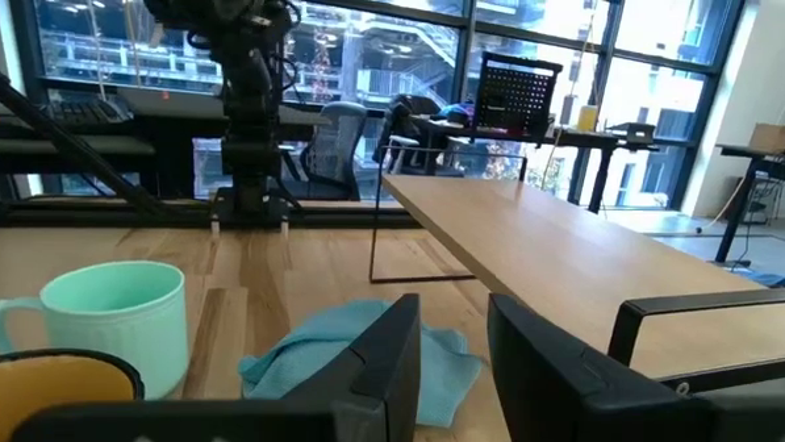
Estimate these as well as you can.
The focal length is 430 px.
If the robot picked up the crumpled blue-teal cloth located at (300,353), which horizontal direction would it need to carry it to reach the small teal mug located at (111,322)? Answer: left
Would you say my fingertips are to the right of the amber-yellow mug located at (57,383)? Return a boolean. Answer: true
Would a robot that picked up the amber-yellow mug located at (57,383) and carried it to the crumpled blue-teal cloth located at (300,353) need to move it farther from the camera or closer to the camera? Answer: farther
